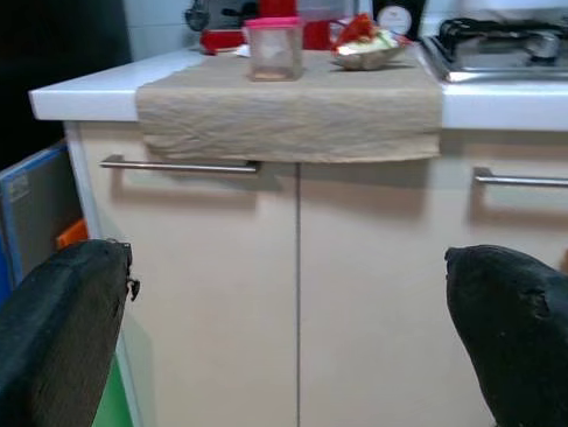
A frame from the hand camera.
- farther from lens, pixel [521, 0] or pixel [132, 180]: pixel [521, 0]
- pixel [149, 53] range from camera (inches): 42.1
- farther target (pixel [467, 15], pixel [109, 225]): pixel [467, 15]
